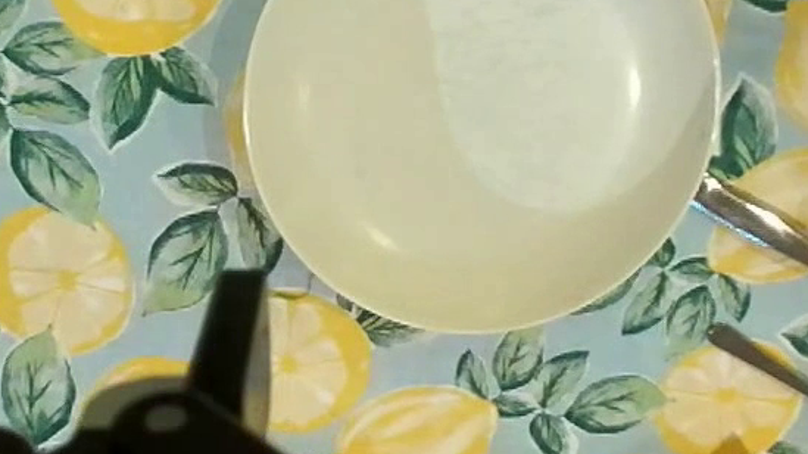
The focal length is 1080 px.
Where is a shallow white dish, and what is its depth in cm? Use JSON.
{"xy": [482, 80], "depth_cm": 50.4}
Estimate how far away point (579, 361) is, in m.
0.558
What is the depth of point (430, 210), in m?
0.519
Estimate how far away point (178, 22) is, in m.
0.495
